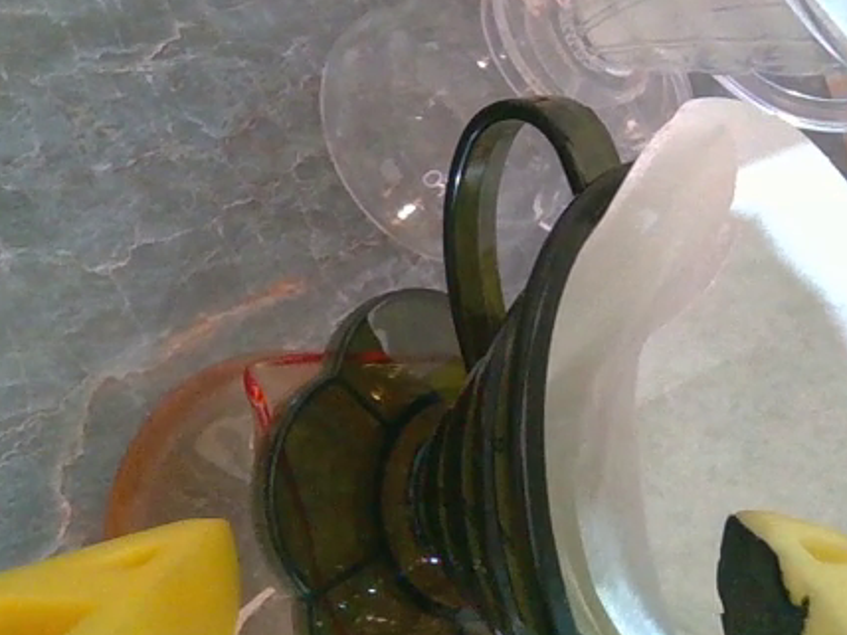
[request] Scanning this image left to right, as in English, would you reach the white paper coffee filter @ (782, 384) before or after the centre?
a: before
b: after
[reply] b
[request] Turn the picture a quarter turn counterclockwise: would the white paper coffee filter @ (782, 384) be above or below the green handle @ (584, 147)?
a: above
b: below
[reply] a
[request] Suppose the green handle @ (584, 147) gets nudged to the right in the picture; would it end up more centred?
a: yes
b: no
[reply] b
